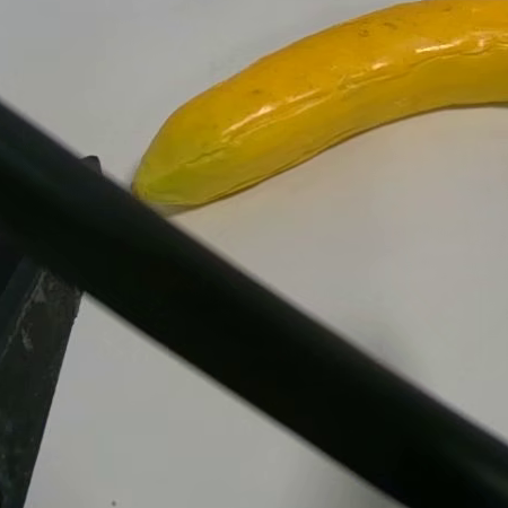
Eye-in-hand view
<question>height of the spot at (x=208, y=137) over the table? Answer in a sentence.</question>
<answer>It's 2.7 centimeters up.</answer>
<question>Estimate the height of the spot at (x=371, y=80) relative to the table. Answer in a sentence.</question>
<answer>Its height is 2.9 centimeters.</answer>
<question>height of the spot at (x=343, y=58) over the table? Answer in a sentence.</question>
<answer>It's 3.5 centimeters up.</answer>
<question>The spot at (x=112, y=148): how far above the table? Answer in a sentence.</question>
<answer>It's 0.0 centimeters up.</answer>
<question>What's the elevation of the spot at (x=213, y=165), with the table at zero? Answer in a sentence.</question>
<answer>It's 2.1 centimeters up.</answer>
